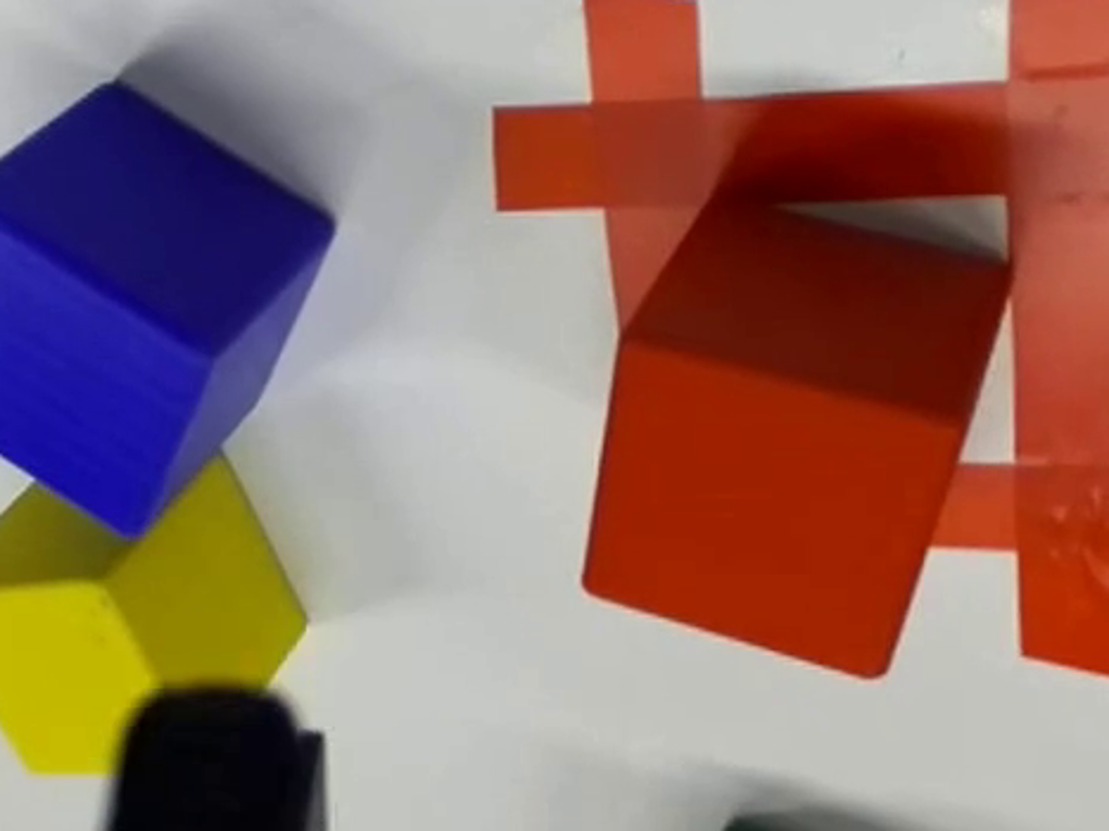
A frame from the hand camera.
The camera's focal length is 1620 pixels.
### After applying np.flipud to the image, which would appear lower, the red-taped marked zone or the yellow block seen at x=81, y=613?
The red-taped marked zone.

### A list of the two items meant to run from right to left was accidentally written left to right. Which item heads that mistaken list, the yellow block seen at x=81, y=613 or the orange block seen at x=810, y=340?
The yellow block.

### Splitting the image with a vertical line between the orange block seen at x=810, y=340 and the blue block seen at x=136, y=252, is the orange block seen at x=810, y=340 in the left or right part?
Right.

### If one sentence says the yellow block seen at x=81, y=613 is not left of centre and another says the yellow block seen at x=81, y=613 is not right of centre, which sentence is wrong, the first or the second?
The first.

